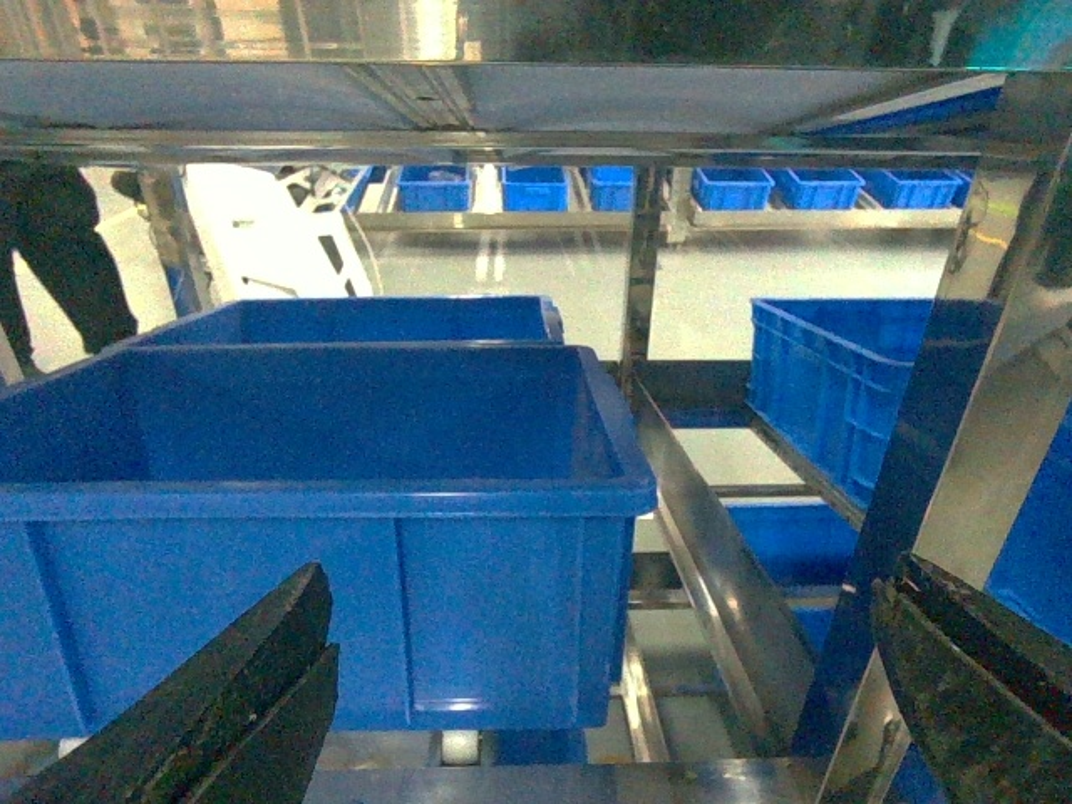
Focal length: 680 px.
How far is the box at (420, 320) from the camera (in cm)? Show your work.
True size ≈ 48.1 cm
Edges: (174, 322), (560, 319)
Size in pixels = √((560 - 174)² + (322 - 319)²) = 386 px
Distance = focal length × true size / size in pixels = 680 × 48.1 / 386 = 84.7 cm
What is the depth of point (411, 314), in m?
0.936
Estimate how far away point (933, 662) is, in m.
0.086
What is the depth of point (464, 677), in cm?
39.5
